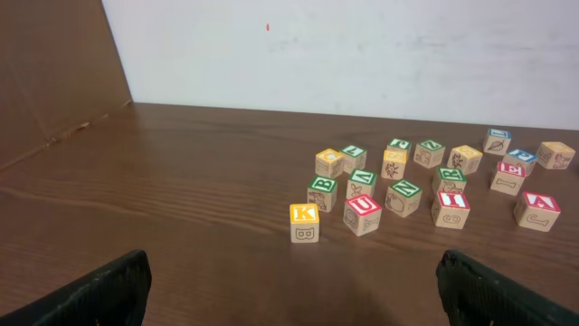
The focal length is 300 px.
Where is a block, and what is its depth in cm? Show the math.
Position in the image: (363, 209)
Edges: (344, 221), (380, 207)
Apparent size = sqrt((380 - 344)^2 + (221 - 207)^2) = 39 px
True size: about 4.4 cm
Depth = focal length * true size / apparent size = 300 * 4.4 / 39 = 33.8 cm
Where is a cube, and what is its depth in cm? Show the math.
Position in the image: (537, 211)
Edges: (533, 228), (541, 194)
Apparent size = sqrt((541 - 533)^2 + (228 - 194)^2) = 35 px
True size: about 3.9 cm
Depth = focal length * true size / apparent size = 300 * 3.9 / 35 = 33.4 cm
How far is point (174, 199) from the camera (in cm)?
38.6
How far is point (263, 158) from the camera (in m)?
0.47
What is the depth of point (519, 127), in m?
0.55
